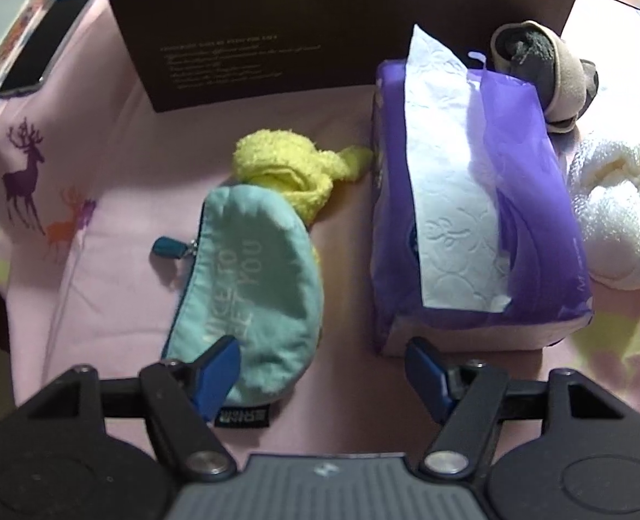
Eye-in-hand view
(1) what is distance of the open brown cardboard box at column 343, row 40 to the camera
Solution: 0.236 m
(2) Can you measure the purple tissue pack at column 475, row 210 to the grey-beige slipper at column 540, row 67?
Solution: 0.134 m
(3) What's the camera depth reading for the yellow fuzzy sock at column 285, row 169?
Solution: 0.198 m
